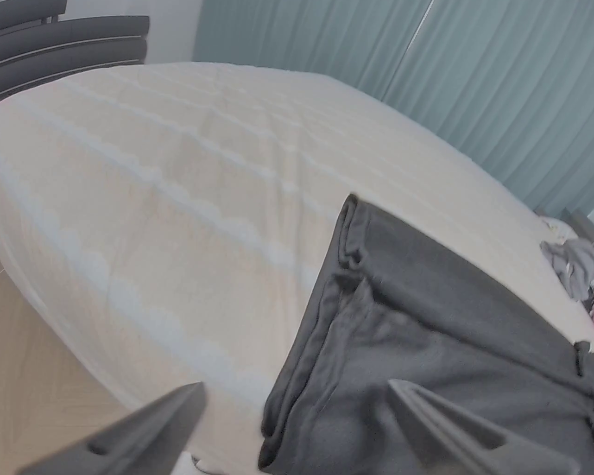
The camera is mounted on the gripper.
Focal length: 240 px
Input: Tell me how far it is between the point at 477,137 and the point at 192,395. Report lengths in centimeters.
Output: 182.0 cm.
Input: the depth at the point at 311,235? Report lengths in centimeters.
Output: 17.7 cm.
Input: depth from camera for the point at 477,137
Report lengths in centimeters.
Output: 126.7 cm.
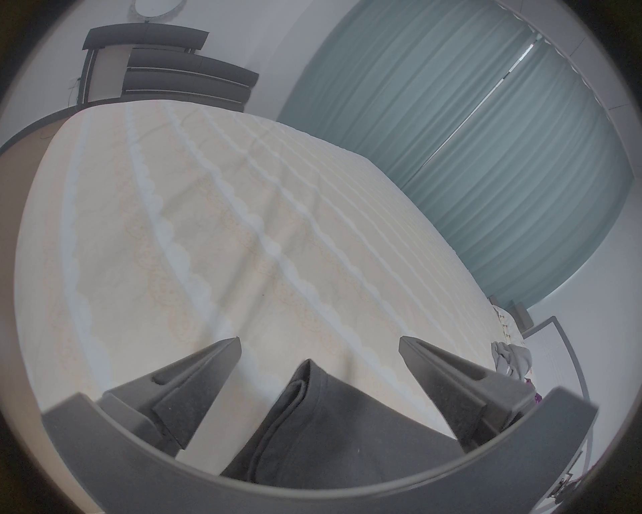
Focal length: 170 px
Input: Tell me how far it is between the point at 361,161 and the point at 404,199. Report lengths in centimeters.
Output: 31.3 cm.
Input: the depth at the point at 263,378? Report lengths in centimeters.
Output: 9.1 cm.
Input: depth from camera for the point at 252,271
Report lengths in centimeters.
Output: 13.0 cm.
